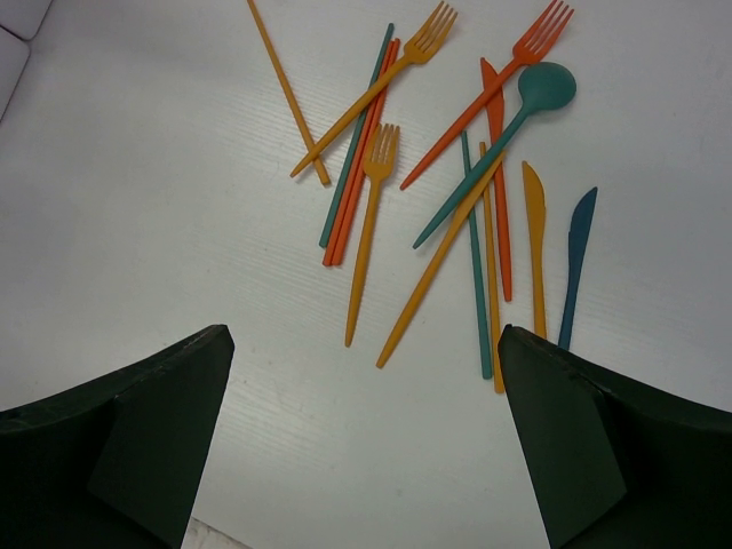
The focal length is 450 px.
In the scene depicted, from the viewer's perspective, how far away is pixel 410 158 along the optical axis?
351 mm

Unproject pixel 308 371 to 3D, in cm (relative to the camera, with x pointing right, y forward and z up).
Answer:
(-4.2, 35.5, -7.7)

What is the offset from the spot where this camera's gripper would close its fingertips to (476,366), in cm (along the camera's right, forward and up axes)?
(8.5, 18.4, -4.9)

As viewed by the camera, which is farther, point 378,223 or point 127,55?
point 127,55

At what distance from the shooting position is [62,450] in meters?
0.07

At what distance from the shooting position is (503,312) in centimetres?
33.1

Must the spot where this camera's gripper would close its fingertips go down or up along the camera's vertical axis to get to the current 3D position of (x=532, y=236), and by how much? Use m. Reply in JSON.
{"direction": "up", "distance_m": 0.048}

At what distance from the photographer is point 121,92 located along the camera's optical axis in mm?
400

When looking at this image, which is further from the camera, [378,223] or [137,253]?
[137,253]

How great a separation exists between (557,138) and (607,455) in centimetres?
30.1

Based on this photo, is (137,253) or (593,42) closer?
(593,42)

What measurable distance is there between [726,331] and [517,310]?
13.9 centimetres

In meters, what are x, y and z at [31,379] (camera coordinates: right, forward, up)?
(-0.296, 0.398, -0.095)

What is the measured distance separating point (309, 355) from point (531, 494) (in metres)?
0.19

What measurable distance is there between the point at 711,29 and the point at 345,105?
0.881ft

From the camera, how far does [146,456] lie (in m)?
0.09

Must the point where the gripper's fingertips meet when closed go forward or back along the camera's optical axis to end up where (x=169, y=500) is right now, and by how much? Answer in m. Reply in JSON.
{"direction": "back", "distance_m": 0.045}

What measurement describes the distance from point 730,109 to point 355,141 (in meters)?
0.27

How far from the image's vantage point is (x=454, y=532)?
328 mm

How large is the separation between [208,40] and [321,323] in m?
0.26

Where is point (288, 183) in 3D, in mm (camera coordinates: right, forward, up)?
(-59, 367, 72)

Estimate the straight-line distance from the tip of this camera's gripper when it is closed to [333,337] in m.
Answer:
0.21

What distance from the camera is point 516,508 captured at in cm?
32.2

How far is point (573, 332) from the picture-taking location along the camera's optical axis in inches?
12.69

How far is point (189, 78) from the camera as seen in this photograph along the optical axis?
1.276ft
